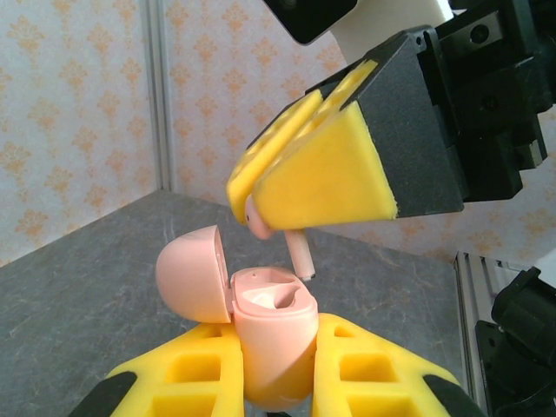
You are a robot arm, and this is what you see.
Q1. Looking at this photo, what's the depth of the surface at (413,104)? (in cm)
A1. ~10.3 centimetres

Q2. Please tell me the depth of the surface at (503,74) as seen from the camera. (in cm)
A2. ~10.7 centimetres

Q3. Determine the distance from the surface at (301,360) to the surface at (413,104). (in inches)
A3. ~3.1 inches

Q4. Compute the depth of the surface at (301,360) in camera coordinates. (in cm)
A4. ~7.3 centimetres

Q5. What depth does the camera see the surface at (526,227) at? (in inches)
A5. ~24.9 inches

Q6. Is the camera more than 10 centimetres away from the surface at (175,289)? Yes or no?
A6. no

